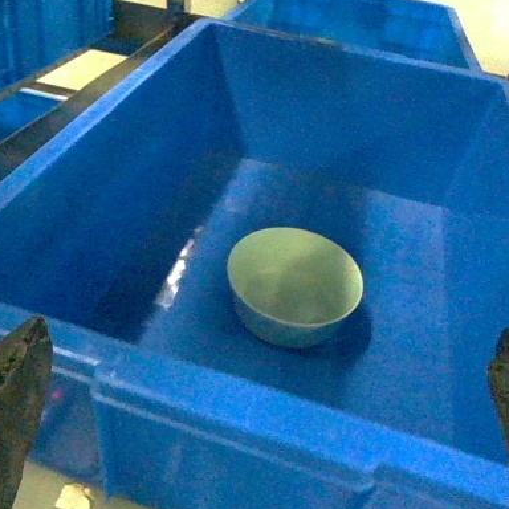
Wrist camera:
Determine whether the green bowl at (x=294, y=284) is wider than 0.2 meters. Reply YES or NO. NO
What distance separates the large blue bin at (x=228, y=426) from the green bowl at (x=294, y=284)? Best guess: 0.328 meters.
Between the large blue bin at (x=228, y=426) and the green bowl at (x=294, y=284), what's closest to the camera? The large blue bin is the nearer one.
